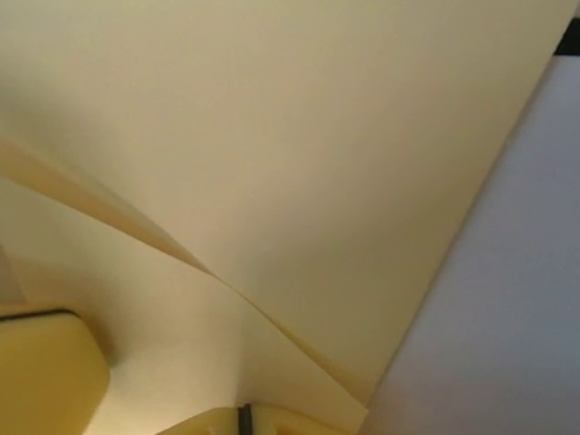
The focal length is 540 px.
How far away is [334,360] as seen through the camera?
8.2 centimetres

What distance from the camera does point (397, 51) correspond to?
2.75 inches

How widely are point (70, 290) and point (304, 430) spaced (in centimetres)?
5.4

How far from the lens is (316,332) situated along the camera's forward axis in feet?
0.271

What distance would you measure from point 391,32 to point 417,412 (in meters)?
0.052

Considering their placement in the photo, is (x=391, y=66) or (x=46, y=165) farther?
(x=46, y=165)

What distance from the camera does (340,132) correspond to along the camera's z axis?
2.95 inches

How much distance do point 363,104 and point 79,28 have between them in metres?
0.051

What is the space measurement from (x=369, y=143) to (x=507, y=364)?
1.33 inches

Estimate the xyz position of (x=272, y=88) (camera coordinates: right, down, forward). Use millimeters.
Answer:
(-3, -18, 78)

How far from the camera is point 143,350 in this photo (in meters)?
0.099

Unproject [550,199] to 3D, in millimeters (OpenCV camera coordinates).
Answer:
(30, -2, 66)

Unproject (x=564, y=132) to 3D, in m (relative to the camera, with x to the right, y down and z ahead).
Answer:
(0.031, -0.010, 0.064)

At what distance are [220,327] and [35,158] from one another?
0.161ft

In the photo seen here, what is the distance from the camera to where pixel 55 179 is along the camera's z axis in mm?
99

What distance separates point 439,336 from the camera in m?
0.075

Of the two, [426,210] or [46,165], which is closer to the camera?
[426,210]

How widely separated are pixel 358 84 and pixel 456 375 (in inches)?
1.62

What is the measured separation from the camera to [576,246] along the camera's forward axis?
0.217ft

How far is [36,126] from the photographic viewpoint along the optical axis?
99mm
